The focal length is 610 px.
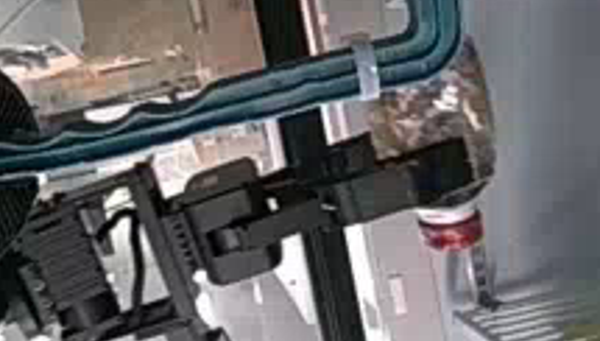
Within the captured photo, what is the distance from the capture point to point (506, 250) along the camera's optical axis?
574mm

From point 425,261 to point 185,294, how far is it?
0.869 ft

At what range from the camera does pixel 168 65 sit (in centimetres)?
59.8

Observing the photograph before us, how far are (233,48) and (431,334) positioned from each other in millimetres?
329

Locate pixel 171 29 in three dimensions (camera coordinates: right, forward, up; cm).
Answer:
(-12.9, 59.5, 14.2)

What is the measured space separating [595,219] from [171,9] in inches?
17.58

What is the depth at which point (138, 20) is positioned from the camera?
593 mm

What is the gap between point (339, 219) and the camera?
0.332 meters

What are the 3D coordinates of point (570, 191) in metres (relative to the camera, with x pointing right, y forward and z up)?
(0.243, 0.581, -0.019)

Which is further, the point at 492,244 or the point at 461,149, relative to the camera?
the point at 492,244

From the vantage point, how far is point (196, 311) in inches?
14.95

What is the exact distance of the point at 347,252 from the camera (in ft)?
1.851

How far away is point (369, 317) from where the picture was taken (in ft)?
1.932

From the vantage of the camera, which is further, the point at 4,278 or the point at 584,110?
the point at 584,110

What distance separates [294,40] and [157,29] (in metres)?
0.148

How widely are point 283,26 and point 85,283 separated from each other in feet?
0.950

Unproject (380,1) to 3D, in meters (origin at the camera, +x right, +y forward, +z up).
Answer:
(0.069, 0.539, 0.148)

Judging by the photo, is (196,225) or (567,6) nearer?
(196,225)

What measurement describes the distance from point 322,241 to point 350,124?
110 millimetres

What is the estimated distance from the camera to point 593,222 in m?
0.586

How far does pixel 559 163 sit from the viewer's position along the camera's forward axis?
0.577 metres
